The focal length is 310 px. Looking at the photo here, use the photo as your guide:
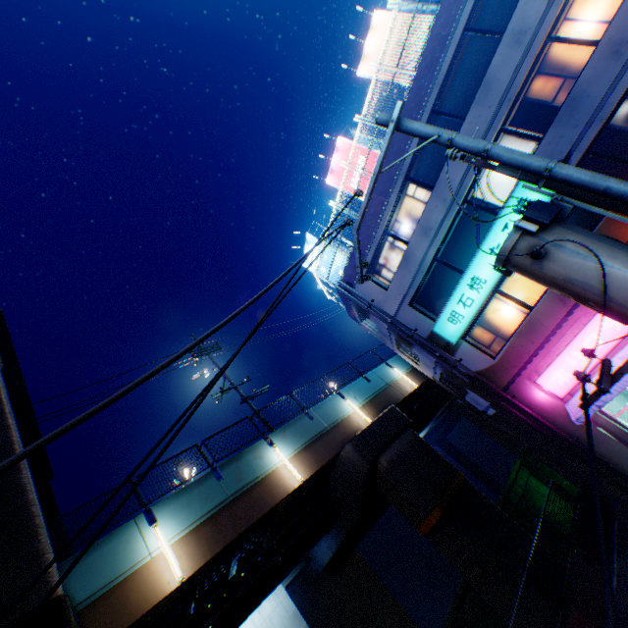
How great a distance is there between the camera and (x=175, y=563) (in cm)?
963

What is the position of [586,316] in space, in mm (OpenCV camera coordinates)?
(10257, 92, 11828)

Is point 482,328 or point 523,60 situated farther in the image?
point 482,328

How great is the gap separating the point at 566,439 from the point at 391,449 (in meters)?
6.88

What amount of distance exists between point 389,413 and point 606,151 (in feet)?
44.2

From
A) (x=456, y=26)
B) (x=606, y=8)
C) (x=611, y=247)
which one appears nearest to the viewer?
(x=611, y=247)

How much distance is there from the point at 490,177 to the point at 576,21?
499 centimetres

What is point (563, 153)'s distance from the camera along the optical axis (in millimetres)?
10852

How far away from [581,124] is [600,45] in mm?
2134

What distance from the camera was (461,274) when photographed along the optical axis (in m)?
14.2

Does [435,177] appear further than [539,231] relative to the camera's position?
Yes

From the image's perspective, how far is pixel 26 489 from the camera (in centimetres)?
976

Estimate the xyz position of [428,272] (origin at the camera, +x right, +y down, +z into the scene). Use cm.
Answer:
(570, -208, 1566)

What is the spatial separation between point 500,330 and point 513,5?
12250mm

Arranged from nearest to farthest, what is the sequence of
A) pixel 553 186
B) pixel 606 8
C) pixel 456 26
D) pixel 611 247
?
1. pixel 611 247
2. pixel 553 186
3. pixel 606 8
4. pixel 456 26

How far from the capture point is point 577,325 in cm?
1206

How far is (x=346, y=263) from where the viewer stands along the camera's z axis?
18547 millimetres

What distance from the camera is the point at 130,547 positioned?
32.0 ft

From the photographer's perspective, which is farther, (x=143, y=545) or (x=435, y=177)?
(x=435, y=177)

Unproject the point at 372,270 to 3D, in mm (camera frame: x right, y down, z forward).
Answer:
(3341, -2499, 17969)

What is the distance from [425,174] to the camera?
48.6ft

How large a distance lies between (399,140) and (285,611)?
79.3 feet

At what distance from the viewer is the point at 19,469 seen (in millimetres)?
10109
